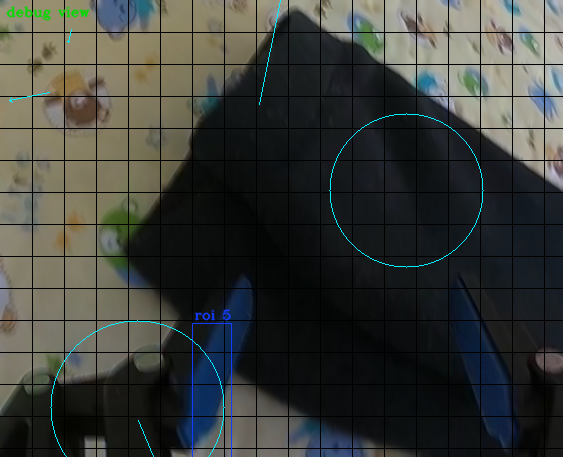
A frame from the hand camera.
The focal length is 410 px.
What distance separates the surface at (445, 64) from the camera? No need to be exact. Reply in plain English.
Somewhere near 24cm.
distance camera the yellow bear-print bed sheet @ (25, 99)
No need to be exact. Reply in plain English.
Estimated at 14cm.
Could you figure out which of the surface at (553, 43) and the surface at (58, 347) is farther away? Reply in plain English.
The surface at (553, 43), by depth.
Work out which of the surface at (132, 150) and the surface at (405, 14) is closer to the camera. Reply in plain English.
The surface at (132, 150), I think.
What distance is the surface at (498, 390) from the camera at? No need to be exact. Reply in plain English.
That's 7cm.
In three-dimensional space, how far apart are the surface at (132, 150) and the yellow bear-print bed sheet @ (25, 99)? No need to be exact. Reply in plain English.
About 6cm.
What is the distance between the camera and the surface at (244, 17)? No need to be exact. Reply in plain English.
Around 19cm.
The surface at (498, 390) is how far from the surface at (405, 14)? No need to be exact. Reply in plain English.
My estimate is 25cm.
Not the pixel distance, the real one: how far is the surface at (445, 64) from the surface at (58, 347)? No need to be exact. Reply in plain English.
My estimate is 26cm.
